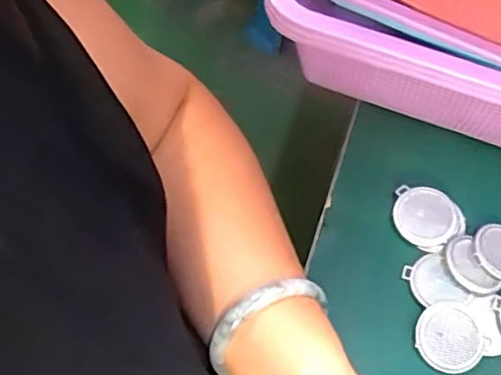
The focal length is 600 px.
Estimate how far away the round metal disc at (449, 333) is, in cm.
35.3
